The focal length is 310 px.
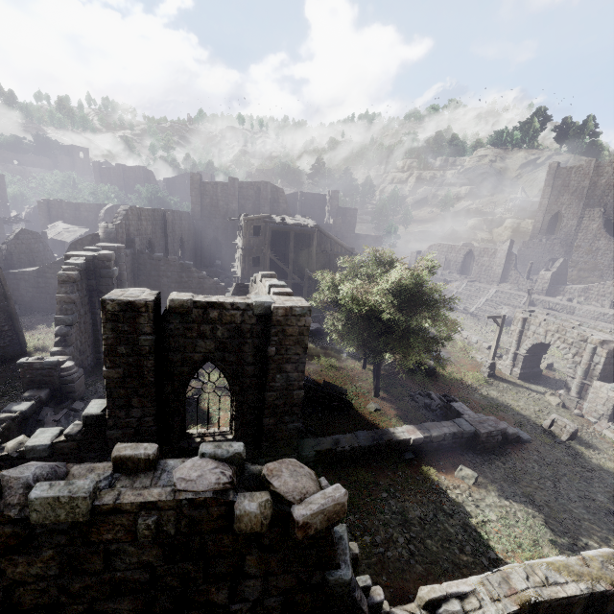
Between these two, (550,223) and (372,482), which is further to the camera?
(550,223)

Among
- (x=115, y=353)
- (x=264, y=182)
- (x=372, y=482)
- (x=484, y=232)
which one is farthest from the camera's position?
(x=484, y=232)

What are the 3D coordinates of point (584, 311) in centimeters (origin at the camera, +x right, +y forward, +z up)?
(2923, 3231, -45)

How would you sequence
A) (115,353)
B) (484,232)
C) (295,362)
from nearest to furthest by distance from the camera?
1. (115,353)
2. (295,362)
3. (484,232)

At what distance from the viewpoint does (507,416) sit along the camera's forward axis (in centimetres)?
1789

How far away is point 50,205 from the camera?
4088 cm

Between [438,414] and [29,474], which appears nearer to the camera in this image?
[29,474]

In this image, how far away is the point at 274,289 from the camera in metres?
11.2

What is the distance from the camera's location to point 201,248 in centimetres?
4312

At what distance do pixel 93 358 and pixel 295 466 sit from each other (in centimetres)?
1817

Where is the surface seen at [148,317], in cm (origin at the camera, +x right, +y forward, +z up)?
(-449, 869, -29)

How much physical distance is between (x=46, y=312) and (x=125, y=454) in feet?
92.9

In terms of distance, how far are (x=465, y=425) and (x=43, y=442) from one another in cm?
1612

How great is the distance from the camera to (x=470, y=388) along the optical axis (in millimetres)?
21016

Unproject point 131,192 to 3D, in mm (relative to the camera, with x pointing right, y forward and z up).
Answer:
(-35199, 61719, 23048)

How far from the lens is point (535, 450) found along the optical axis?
15.0 m

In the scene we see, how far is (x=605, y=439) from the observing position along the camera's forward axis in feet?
54.5

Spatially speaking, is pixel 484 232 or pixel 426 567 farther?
pixel 484 232

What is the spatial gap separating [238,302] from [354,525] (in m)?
8.08

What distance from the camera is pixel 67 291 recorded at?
15.1 metres

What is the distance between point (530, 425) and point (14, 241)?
3994cm

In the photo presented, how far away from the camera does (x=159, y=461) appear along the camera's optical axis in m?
3.80

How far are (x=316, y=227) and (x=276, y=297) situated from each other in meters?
20.2
